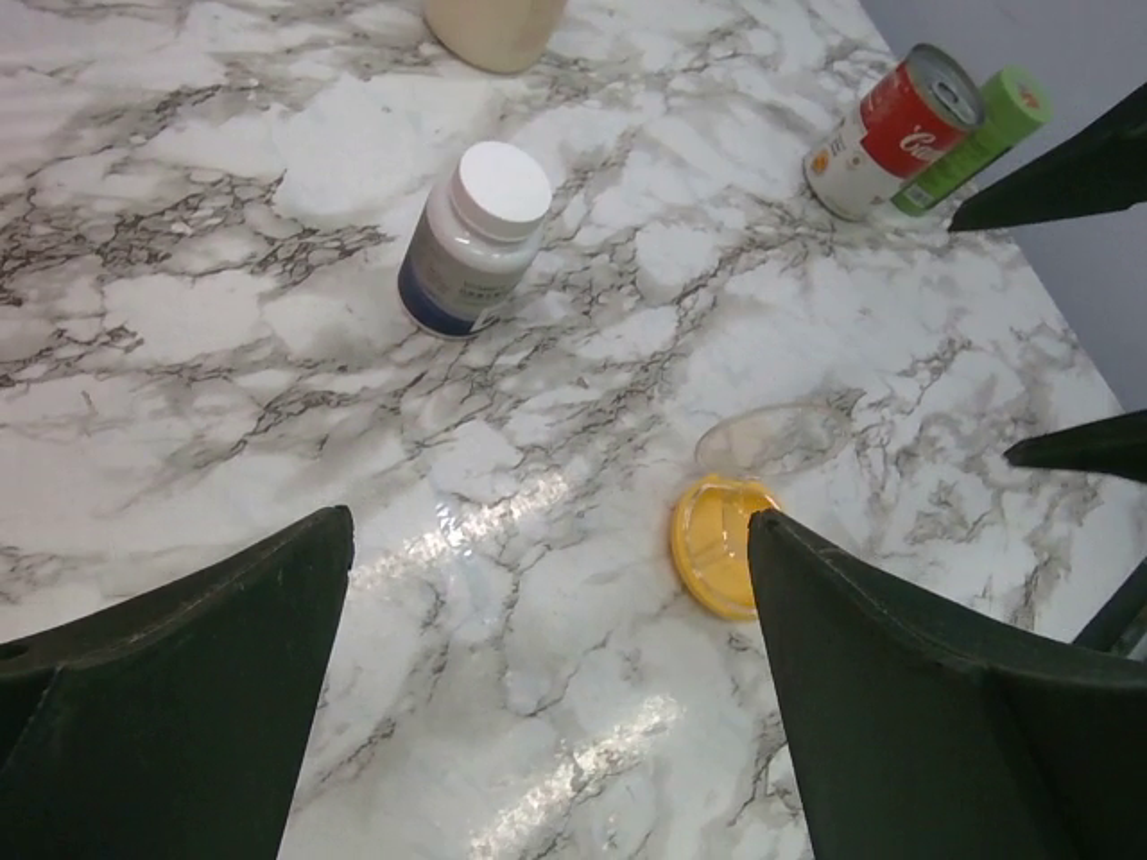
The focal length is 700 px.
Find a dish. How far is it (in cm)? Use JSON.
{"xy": [721, 547], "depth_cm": 35.6}
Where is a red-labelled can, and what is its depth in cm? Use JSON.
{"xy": [888, 131], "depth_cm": 45.6}
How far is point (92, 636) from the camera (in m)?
0.082
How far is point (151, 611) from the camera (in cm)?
9.1
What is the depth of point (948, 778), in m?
0.069
